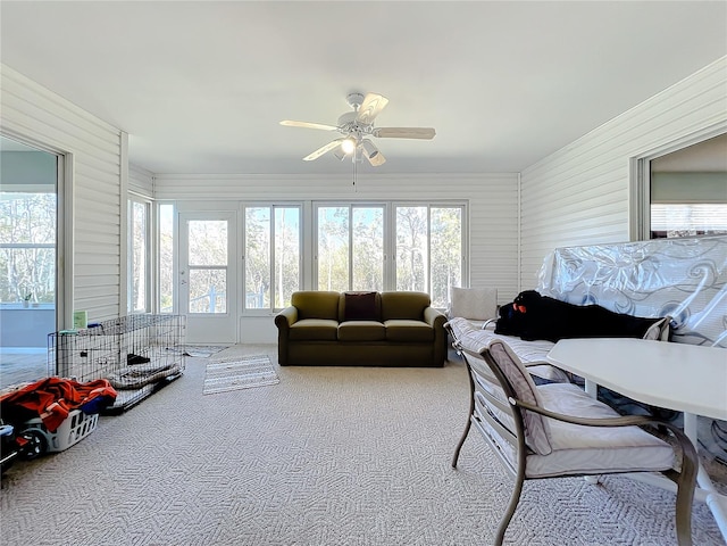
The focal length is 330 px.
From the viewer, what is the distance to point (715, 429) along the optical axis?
2.00 meters

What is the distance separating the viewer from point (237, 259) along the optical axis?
17.1ft

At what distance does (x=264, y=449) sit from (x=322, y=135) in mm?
3044

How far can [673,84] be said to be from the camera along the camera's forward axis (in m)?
2.54

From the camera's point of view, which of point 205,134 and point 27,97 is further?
point 205,134

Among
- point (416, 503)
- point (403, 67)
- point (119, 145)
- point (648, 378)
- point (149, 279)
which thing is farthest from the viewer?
point (149, 279)

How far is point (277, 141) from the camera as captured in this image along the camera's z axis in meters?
3.79

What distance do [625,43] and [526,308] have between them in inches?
83.9

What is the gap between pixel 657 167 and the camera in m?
3.07

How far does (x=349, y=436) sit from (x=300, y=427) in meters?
0.39

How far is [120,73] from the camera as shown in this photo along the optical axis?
2.46 meters

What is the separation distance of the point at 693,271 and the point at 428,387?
2222 millimetres

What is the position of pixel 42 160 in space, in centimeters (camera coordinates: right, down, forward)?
(-332, -116, 342)

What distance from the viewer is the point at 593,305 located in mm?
2932

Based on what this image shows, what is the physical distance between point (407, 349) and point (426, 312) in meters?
0.68

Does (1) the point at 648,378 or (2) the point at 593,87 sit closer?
(1) the point at 648,378

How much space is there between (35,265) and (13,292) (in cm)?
54

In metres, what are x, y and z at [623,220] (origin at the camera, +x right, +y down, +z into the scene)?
(2.51, -0.51, 3.20)

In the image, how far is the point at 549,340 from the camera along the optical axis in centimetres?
298

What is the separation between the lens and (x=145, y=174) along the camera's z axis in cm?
495

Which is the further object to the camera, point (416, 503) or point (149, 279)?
point (149, 279)

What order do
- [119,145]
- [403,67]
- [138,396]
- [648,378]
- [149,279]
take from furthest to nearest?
[149,279] > [119,145] > [138,396] > [403,67] > [648,378]

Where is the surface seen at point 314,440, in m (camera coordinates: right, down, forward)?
(-0.34, 1.14, 2.26)
